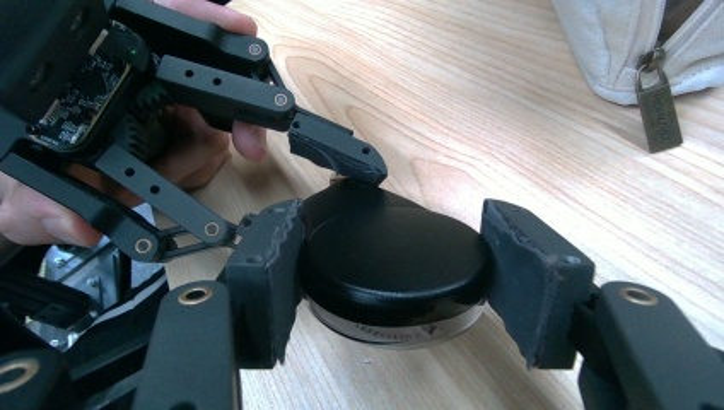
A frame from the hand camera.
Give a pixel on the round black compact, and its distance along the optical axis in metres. column 393, row 260, 0.085 meters
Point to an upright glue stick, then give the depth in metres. no upright glue stick visible
